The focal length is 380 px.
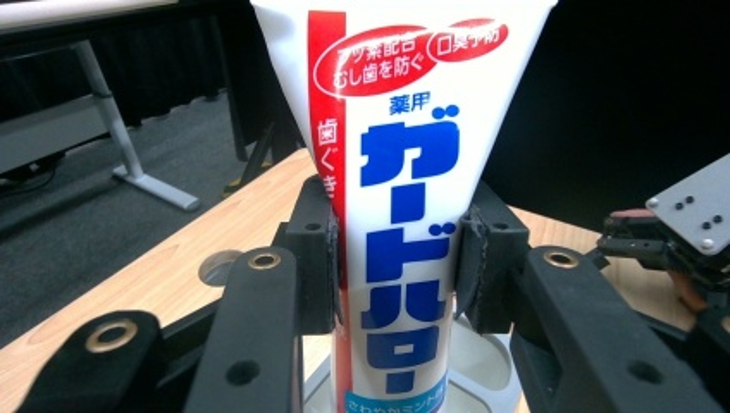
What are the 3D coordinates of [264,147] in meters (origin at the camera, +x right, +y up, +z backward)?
(-0.377, 0.223, -1.395)

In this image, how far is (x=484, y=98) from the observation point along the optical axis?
79 millimetres

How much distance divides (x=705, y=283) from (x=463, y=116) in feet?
0.994

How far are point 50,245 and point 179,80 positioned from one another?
1.264 meters

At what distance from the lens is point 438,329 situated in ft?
0.335

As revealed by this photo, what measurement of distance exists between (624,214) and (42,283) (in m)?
1.578

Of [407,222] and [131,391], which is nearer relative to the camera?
[131,391]

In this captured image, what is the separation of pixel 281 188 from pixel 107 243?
122.6 cm

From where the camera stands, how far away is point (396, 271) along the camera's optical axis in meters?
0.094

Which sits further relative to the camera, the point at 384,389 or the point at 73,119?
the point at 73,119

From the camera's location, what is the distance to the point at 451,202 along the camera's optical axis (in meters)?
0.088

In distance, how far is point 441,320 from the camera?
0.102 meters

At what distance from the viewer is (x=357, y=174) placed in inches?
3.32

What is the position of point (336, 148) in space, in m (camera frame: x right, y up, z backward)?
(-0.006, 0.013, -0.082)

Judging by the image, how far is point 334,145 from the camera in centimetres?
8.2

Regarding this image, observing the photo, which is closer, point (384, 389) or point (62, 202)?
point (384, 389)

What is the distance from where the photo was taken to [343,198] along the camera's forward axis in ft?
0.285
